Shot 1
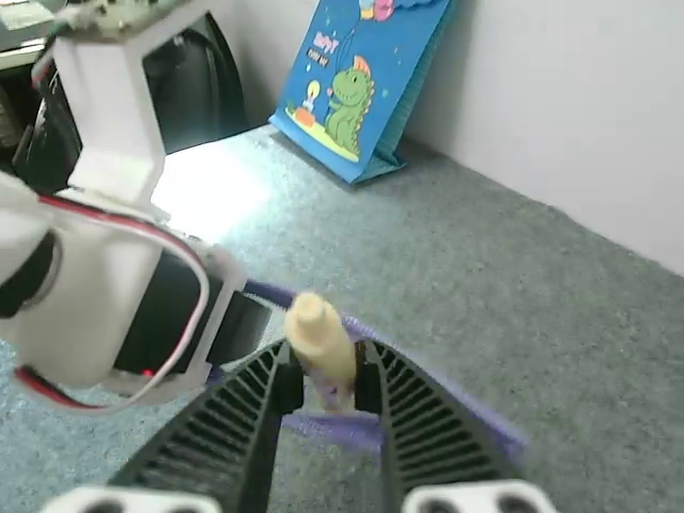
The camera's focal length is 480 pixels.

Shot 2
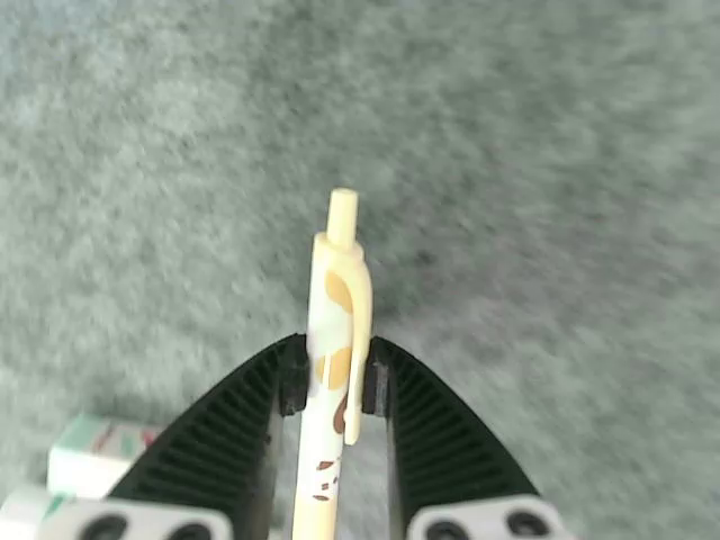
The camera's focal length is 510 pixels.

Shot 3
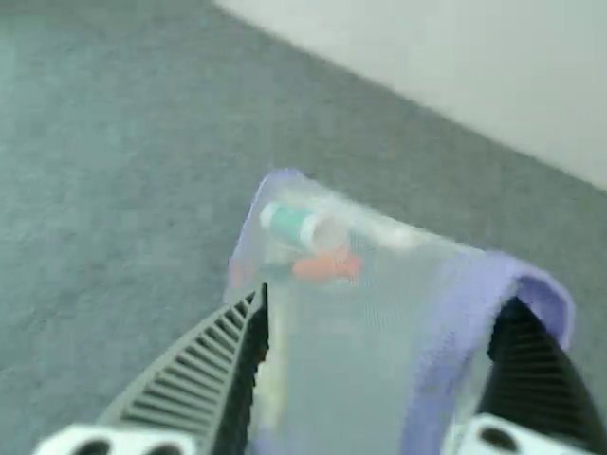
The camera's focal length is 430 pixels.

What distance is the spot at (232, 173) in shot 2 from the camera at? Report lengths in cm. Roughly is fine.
12 cm
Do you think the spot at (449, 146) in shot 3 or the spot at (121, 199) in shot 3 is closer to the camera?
the spot at (121, 199) in shot 3
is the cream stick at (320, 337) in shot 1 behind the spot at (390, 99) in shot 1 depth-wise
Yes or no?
no
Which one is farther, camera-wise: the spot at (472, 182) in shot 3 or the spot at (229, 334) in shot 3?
the spot at (472, 182) in shot 3
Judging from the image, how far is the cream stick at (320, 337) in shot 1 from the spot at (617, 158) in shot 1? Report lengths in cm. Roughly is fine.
43 cm
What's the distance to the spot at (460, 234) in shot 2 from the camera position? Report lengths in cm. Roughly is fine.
12 cm
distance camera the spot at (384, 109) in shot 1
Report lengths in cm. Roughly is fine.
53 cm
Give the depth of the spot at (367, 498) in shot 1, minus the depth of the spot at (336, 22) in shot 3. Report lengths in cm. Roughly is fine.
-11 cm
